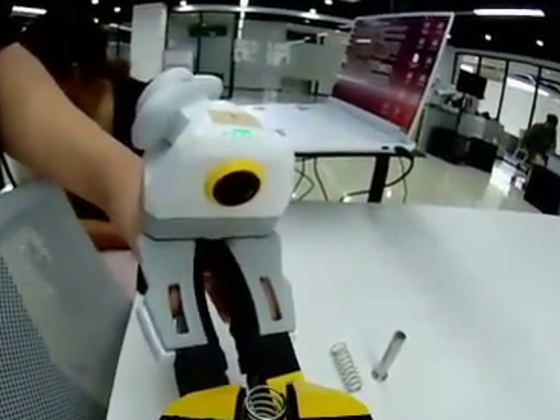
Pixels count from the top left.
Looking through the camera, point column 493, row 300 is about 0.39 meters away.
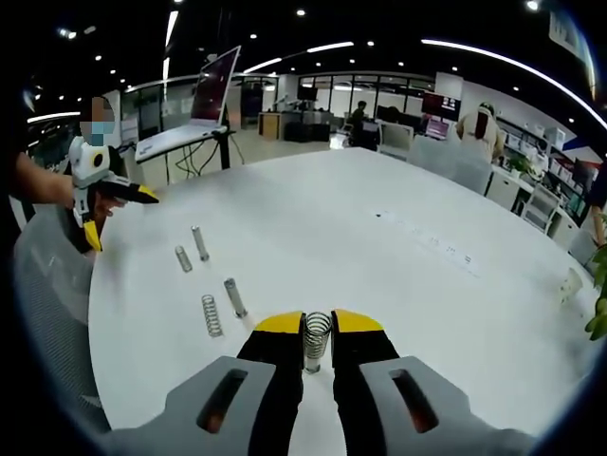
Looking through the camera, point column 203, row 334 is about 0.18 meters away.
